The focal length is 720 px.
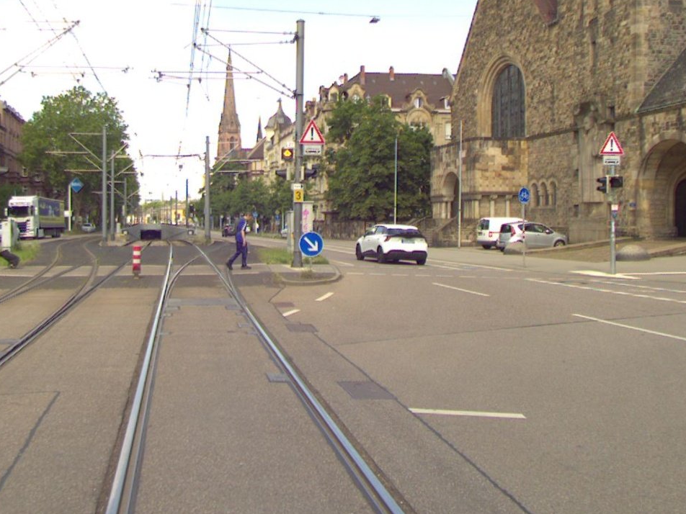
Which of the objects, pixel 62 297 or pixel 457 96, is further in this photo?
pixel 457 96

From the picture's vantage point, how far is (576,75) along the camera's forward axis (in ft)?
142

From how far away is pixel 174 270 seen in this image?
2059cm

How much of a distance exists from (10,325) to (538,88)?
140ft

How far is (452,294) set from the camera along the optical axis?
50.5ft

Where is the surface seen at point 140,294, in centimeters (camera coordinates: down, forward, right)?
(73, 1380, -400)

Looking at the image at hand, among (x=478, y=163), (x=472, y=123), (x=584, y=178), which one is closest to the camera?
(x=584, y=178)

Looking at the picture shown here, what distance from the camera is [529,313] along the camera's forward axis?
1236cm

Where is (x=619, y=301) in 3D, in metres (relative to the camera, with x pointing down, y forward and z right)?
(0.80, 14.73, 5.21)

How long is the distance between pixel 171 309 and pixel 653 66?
33655 mm

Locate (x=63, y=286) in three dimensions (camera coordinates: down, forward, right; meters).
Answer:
(0.65, 15.37, -6.25)

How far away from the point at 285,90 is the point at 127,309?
1275 centimetres

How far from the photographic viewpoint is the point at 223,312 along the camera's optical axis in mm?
11438

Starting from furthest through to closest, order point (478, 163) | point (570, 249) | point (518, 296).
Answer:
point (478, 163), point (570, 249), point (518, 296)

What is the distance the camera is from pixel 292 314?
11322 millimetres

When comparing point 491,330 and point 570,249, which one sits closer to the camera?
point 491,330

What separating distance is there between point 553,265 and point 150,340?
21.6 m

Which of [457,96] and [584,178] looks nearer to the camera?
[584,178]

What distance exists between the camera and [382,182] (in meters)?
61.1

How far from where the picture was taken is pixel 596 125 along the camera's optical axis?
41160 millimetres

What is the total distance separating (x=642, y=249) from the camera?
3085 cm

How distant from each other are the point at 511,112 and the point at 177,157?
27.6 meters

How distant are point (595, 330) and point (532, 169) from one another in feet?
127
